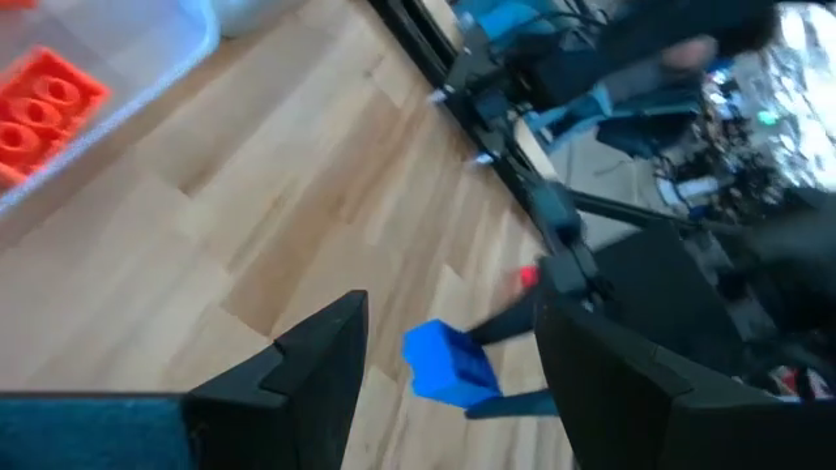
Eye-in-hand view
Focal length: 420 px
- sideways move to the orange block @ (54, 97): 18.9 cm to the left
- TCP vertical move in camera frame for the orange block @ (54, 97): up
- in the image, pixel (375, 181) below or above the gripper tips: above
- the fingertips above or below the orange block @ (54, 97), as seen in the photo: below
